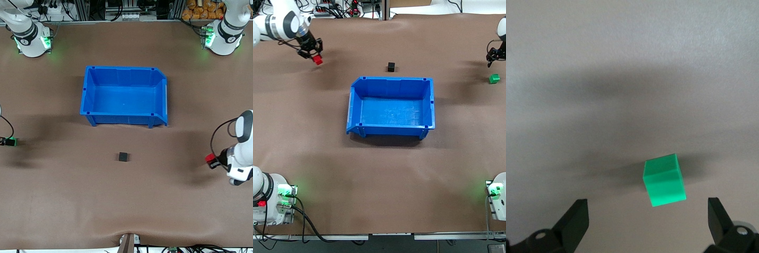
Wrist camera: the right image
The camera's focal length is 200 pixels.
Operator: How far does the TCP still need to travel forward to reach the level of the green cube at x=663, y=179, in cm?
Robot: The green cube at x=663, y=179 is 2.8 centimeters ahead.
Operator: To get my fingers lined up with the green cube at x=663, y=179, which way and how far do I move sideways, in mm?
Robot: 13 millimeters to the right, roughly.
